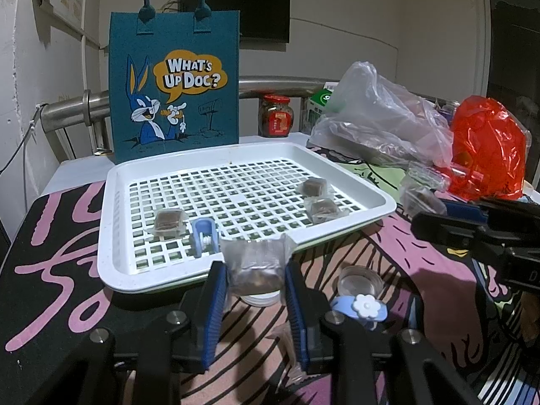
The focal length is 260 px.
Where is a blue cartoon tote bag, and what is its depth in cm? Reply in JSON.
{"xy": [173, 64], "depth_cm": 42.7}
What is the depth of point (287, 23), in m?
1.476
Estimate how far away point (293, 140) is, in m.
0.624
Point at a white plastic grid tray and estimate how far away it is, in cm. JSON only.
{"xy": [248, 191], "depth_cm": 33.8}
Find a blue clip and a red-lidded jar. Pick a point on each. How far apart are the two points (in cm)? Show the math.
Blue clip: pixel (203, 225), depth ≈ 23.5 cm
Red-lidded jar: pixel (276, 115), depth ≈ 59.5 cm
Offset across the image ≈ 24.8 cm
Depth offset = 59.5 - 23.5 = 36.0 cm
Total distance = √(offset across the image² + depth offset²) = √(24.8² + 36.0²) = 43.7 cm
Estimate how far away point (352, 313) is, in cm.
16.2
